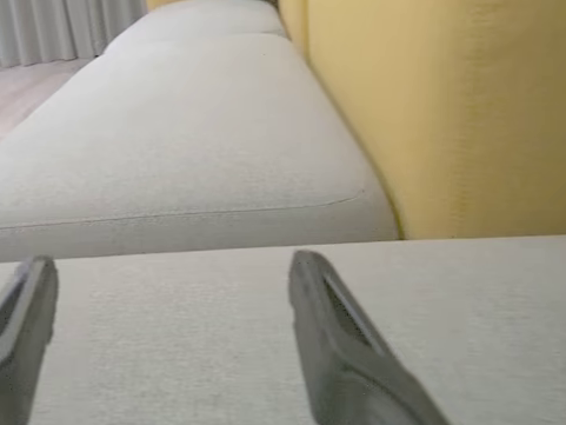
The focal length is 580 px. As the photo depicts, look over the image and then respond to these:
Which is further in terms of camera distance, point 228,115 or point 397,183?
point 228,115

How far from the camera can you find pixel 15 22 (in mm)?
3514

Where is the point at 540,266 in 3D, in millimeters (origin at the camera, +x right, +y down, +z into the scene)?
(162, 35, 410)

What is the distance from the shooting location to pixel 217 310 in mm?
360

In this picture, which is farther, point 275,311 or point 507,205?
point 507,205

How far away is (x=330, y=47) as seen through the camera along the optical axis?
1.142m

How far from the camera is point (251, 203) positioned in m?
0.622

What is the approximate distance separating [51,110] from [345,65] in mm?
499

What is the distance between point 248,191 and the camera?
2.075 feet

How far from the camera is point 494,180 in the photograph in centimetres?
56.3

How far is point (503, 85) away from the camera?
528mm

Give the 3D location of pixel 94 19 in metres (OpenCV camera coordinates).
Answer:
(-1.186, -1.232, 3.560)

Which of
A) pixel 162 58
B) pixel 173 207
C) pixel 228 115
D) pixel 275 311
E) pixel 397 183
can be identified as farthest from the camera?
pixel 162 58

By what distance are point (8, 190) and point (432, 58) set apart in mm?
473

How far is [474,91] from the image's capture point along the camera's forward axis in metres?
0.539

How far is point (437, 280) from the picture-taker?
39.2 cm

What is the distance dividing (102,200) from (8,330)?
0.562 meters

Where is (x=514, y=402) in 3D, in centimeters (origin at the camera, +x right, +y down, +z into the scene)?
(10.5, 8.7, 28.9)

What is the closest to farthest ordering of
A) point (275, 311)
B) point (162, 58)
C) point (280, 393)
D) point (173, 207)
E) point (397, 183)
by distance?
point (280, 393)
point (275, 311)
point (173, 207)
point (397, 183)
point (162, 58)

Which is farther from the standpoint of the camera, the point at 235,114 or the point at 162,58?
the point at 162,58

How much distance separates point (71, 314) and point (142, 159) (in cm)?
35.4

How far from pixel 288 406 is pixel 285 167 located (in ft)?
1.362

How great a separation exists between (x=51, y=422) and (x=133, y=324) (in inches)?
3.48
